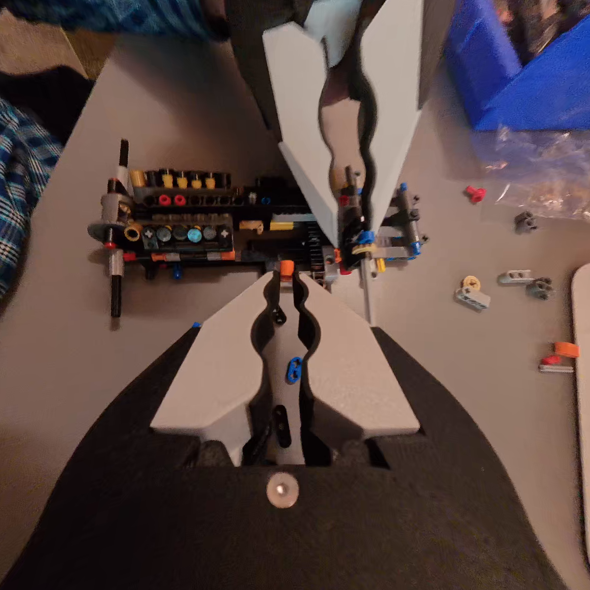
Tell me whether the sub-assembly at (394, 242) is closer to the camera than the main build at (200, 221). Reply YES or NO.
NO

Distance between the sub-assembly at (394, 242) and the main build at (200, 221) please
approximately 133mm

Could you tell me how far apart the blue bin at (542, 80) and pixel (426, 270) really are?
approximately 159mm

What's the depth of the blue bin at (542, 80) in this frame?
approximately 207mm

